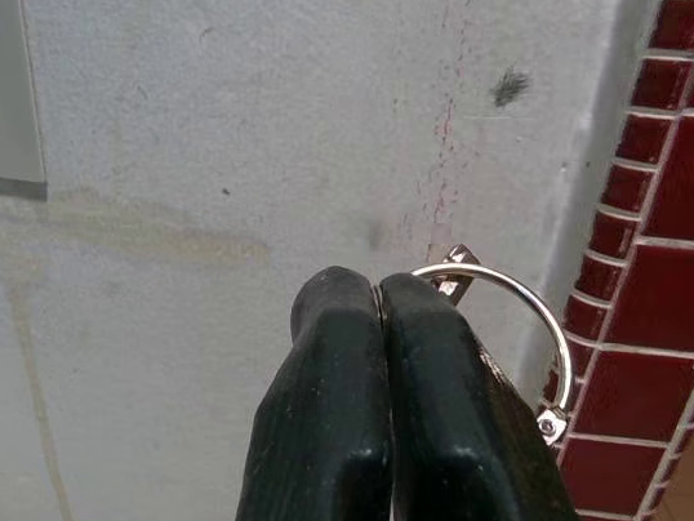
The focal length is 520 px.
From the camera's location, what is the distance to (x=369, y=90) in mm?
240

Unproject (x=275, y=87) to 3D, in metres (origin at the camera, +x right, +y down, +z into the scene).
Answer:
(-0.034, -0.081, 0.242)

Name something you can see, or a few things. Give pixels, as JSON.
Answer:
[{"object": "key ring", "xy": [521, 316]}]

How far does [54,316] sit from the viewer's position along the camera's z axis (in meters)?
0.313

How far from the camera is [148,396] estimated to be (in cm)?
33.2

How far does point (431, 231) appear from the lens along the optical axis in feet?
0.871

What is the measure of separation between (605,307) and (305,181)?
15.3 cm

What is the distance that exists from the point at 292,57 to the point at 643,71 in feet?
0.491

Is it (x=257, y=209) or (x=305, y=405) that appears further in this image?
(x=257, y=209)

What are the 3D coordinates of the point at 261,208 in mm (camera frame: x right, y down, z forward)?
(-45, -27, 269)

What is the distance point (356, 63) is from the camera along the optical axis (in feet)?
0.771

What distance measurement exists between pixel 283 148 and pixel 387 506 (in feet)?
0.701

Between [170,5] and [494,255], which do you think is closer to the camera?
[170,5]

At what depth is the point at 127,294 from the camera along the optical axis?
30.1cm

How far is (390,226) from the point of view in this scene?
0.266 m

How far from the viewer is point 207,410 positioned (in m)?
0.331

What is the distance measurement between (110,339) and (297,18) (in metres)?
0.218

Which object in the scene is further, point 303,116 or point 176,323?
point 176,323
